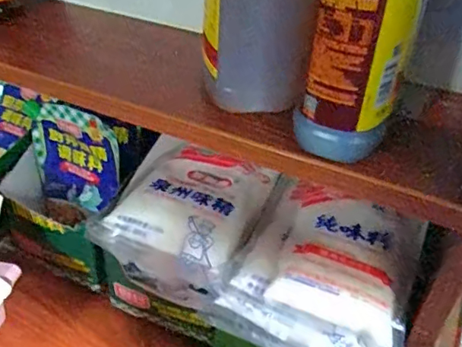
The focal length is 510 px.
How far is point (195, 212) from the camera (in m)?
0.532
